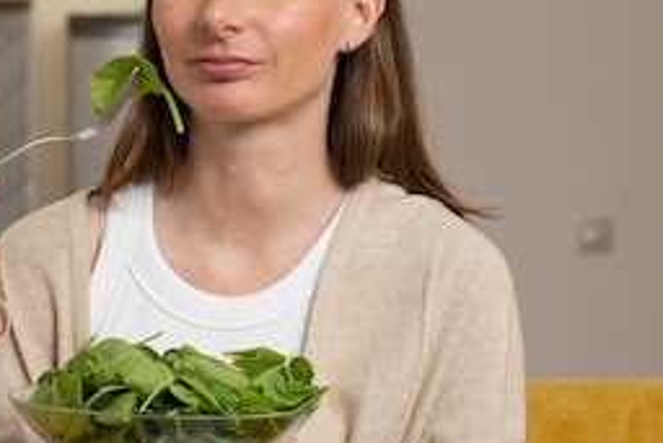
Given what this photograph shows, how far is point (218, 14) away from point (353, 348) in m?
0.29

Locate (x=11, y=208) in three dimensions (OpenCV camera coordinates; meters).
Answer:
(-0.92, -0.04, 6.38)

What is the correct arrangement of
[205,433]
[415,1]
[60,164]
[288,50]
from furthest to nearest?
[60,164] → [415,1] → [288,50] → [205,433]

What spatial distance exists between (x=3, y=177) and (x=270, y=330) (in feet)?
15.3

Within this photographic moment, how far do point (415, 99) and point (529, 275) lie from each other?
293 centimetres

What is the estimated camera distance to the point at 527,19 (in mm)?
4851

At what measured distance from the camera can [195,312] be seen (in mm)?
1812

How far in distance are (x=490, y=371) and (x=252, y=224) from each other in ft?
0.80

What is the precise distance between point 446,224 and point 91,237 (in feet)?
0.99

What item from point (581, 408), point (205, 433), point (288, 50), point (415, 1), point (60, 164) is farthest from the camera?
point (60, 164)

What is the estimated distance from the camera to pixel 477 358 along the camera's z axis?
179 centimetres

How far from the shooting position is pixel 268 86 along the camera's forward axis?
1.80 meters

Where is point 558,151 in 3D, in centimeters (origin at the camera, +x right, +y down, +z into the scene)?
(49, -15, 487)

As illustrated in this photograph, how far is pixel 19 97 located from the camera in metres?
6.45

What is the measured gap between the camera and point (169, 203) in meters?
1.92

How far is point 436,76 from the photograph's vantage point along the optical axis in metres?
4.82

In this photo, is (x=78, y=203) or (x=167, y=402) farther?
(x=78, y=203)

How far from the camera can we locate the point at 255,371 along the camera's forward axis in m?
1.55

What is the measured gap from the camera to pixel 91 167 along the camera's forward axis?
6.21 meters

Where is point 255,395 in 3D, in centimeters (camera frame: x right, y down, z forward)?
(-5, 11, 147)

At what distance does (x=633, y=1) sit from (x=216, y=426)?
141 inches

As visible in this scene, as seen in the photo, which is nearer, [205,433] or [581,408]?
[205,433]

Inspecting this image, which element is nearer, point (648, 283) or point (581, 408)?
point (581, 408)
